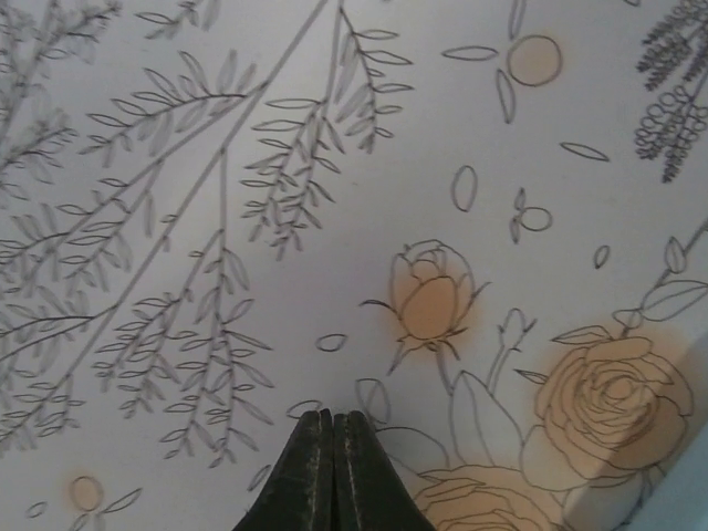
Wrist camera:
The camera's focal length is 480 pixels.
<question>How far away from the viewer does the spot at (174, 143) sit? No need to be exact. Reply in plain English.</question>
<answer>Roughly 10 cm from the viewpoint.</answer>
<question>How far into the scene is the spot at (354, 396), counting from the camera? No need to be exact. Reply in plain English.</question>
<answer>Depth: 10 cm.</answer>
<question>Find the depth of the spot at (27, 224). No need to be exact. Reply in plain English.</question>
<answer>I'd say 10 cm.</answer>
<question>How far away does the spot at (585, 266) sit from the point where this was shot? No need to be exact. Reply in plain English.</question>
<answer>9 cm.</answer>
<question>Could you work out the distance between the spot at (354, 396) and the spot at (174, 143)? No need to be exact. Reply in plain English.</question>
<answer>Roughly 6 cm in a straight line.</answer>
